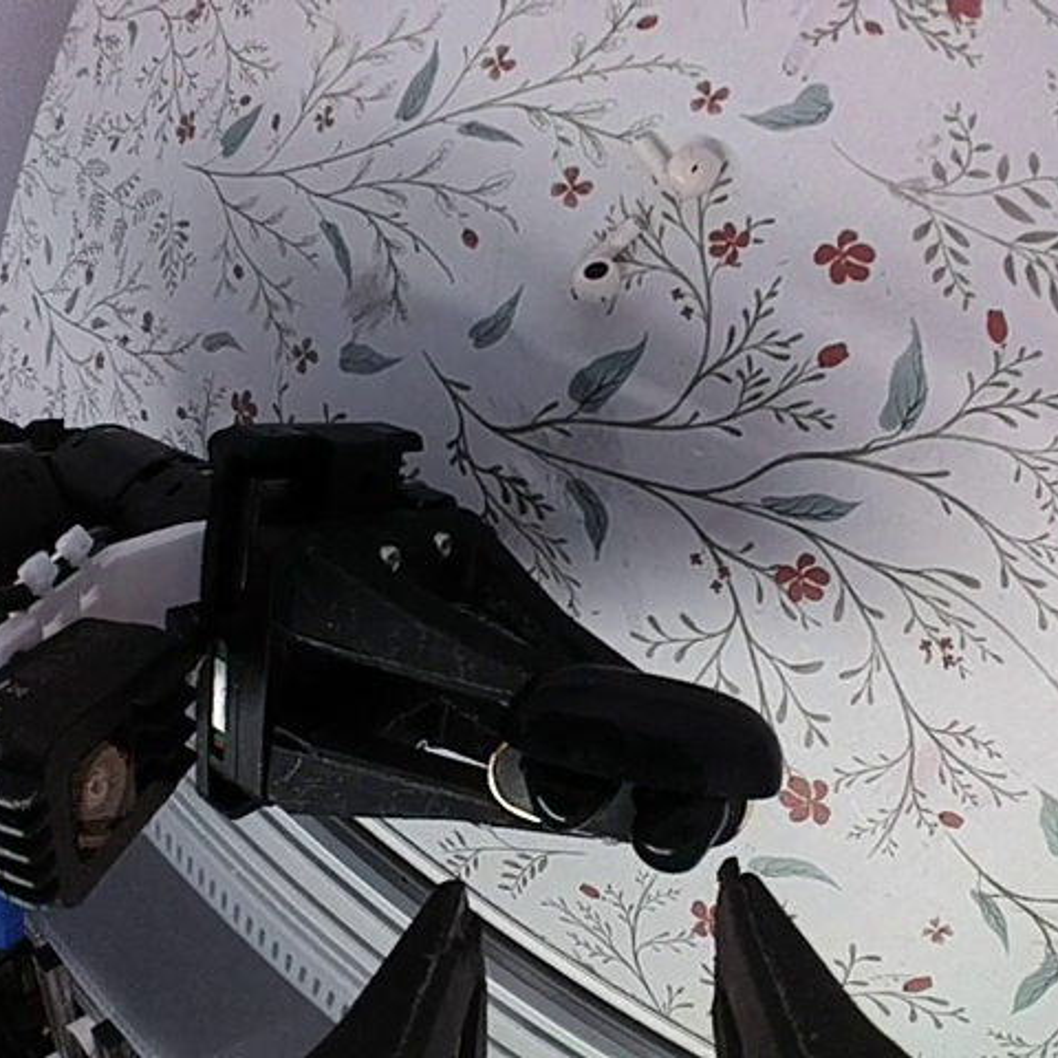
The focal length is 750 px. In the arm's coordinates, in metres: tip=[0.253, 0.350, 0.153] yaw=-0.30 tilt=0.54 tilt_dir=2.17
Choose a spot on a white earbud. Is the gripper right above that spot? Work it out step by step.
White earbud: at (600, 274)
Going straight down, the gripper lands at: (682, 801)
Gap right in the picture ≈ -0.055 m
Gap up in the picture ≈ 0.114 m
Picture right, in the arm's axes = (cos(yaw), sin(yaw)) = (cos(-0.30), sin(-0.30)) = (0.955, -0.296)
Picture up, in the arm's axes = (-sin(yaw), cos(yaw)) = (0.296, 0.955)
Move = gap right × picture right + gap up × picture up = -0.055 × (0.955, -0.296) + 0.114 × (0.296, 0.955) = (-0.019, 0.125) m
Target = tip + move = (0.253, 0.350) + (-0.019, 0.125) = (0.234, 0.475) m
Length of the move = √((-0.019)² + 0.125²) = 0.126 m
Lined up (within 0.02 m)? 0.126 ≥ 0.02, so no
